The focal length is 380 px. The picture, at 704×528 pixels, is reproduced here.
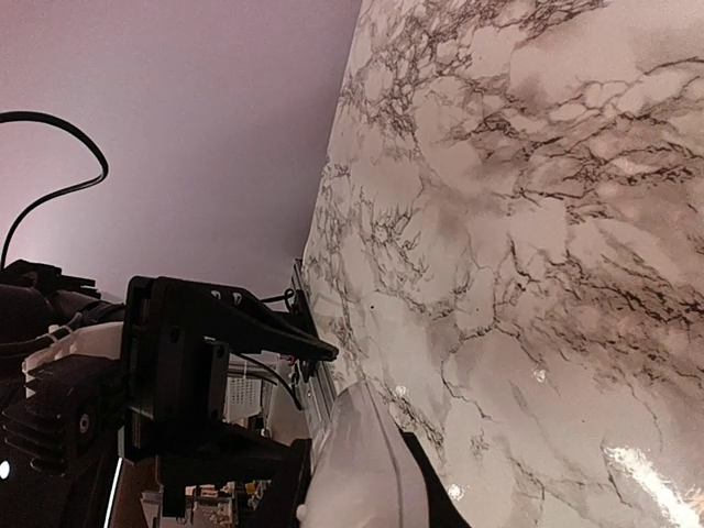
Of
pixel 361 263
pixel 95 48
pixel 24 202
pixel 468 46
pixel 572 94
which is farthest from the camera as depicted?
pixel 24 202

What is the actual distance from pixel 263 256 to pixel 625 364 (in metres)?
0.737

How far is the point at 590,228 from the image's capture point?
0.447 ft

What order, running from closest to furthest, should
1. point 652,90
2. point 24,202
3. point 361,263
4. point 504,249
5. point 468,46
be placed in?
1. point 652,90
2. point 504,249
3. point 468,46
4. point 361,263
5. point 24,202

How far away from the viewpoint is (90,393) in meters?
0.110

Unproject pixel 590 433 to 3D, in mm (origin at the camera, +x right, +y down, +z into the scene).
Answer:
(98, 69, 118)

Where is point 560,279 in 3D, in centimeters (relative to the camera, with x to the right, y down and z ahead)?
(9.7, 0.8, 15.0)

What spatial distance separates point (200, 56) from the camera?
0.597 meters

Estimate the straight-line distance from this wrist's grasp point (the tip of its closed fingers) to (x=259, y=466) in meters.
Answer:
0.089

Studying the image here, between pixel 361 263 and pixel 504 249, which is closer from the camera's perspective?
pixel 504 249

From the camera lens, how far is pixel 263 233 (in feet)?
2.514

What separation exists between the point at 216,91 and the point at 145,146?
0.564 feet

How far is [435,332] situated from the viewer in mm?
248

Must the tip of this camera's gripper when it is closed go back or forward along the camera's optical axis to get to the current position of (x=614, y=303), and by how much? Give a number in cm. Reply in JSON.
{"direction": "forward", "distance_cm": 2.7}

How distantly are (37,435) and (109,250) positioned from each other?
75.4cm

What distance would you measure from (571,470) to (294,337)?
13.7cm

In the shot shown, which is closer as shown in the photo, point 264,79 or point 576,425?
point 576,425

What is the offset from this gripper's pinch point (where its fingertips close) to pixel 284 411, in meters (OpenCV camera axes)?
(-0.125, 0.261, 0.646)

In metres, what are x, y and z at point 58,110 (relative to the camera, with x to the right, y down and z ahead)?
(-0.563, -0.298, 0.562)

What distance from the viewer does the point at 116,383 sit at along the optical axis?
0.139 m

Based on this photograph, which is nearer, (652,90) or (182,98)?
(652,90)

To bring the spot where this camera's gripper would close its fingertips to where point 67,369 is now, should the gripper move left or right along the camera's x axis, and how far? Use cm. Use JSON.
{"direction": "left", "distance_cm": 9.9}

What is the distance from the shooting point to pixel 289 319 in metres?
0.631

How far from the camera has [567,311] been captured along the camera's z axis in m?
0.144

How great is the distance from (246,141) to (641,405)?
0.697 metres

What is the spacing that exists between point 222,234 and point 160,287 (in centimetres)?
61.8

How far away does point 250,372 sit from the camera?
881 millimetres
